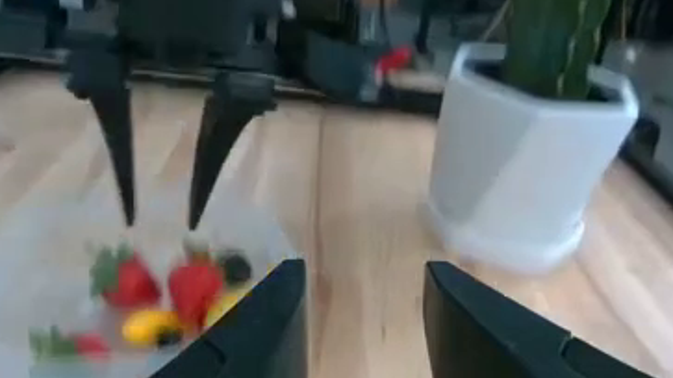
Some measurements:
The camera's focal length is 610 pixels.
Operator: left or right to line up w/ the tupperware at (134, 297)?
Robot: left
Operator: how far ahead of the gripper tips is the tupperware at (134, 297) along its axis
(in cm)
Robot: 21.5
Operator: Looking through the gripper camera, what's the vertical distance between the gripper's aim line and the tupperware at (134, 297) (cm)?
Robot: 13.3 down
